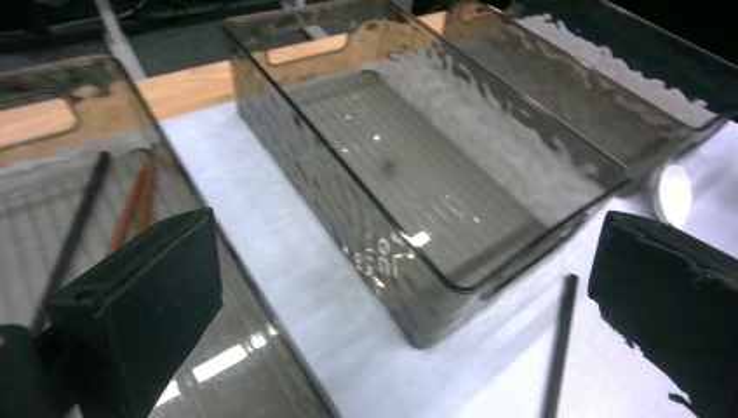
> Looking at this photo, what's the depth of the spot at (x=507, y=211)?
around 29.7 centimetres
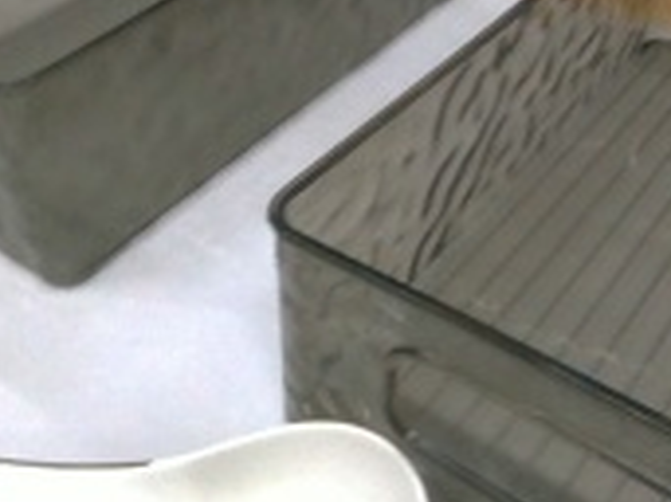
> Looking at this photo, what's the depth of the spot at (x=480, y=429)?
around 23.1 centimetres
